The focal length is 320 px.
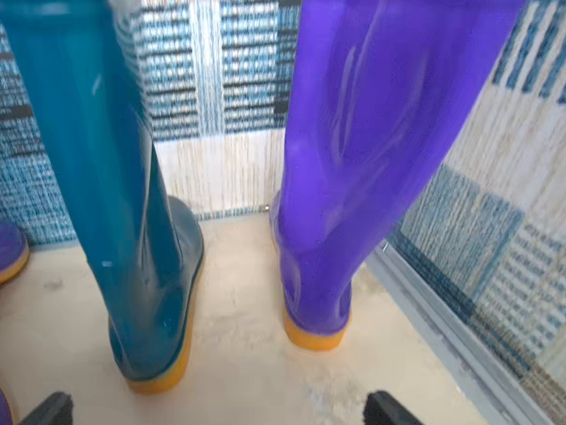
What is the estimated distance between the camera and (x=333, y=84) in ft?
0.85

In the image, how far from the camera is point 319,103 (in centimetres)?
27.5

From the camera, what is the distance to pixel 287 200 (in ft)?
0.97

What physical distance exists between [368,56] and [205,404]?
265 mm

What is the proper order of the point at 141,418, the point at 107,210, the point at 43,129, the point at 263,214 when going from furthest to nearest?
the point at 263,214 → the point at 141,418 → the point at 107,210 → the point at 43,129

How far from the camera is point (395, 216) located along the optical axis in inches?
8.63

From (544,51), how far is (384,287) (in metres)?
0.23

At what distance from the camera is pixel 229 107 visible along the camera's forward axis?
42.8 centimetres

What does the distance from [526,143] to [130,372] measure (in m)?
0.38

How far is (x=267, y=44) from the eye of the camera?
1.345 feet

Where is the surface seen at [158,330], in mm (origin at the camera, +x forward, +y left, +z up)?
(224, 95, -83)

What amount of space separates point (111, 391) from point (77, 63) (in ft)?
0.83

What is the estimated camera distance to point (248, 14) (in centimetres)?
38.7

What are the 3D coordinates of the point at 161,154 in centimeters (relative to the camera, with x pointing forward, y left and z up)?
(42.3, 16.9, 7.5)

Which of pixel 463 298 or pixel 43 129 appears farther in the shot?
pixel 463 298

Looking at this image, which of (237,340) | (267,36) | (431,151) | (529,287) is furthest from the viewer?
(267,36)

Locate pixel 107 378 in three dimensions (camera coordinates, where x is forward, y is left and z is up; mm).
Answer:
(252, 157, -139)

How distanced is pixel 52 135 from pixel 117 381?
22.5 centimetres

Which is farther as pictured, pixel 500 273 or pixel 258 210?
pixel 258 210

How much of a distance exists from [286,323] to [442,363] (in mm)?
138

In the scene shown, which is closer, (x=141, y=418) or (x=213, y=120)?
(x=141, y=418)

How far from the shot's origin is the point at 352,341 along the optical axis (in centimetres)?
31.6

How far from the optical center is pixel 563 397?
321mm
